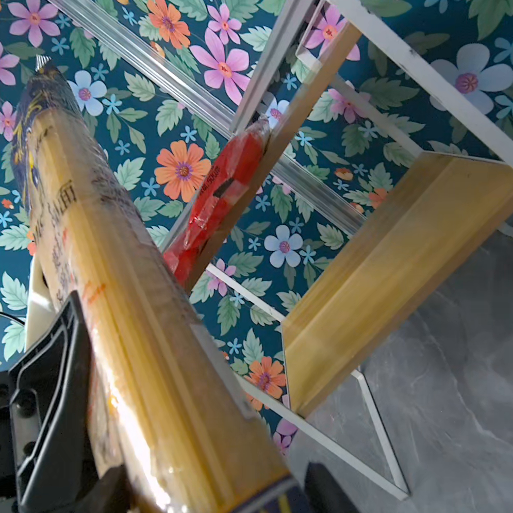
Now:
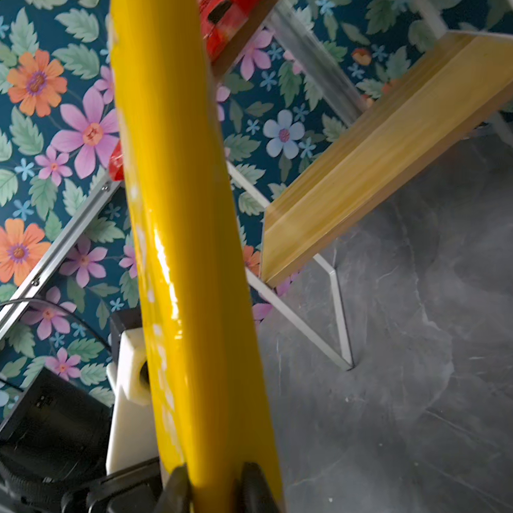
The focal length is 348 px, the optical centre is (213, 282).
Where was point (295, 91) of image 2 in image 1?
[288, 208]
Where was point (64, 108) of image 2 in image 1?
hidden
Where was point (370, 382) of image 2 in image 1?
[438, 511]
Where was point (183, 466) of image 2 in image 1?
moved
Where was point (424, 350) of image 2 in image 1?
[490, 468]
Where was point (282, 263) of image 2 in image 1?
[314, 387]
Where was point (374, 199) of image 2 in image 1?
[398, 316]
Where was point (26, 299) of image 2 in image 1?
hidden
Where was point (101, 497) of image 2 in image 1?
moved
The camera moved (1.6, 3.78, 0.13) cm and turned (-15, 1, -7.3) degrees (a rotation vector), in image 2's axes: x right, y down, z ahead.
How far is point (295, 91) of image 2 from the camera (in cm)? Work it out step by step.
Match in image 1: (288, 208)
Lens distortion: small, but non-square pixels can throw off triangulation
Estimated depth ≈ 70.4 cm
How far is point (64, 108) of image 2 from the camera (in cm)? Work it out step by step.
Match in image 1: hidden, so can't triangulate
Estimated depth ≈ 62.8 cm
